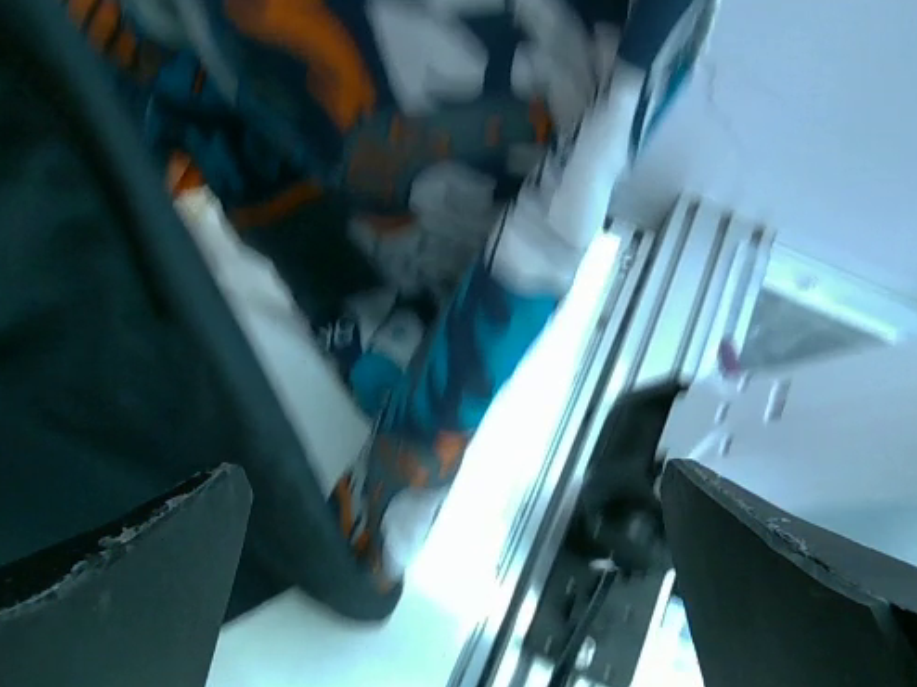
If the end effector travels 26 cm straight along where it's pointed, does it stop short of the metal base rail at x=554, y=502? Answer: Nope.
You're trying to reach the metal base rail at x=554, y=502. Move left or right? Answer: Right.
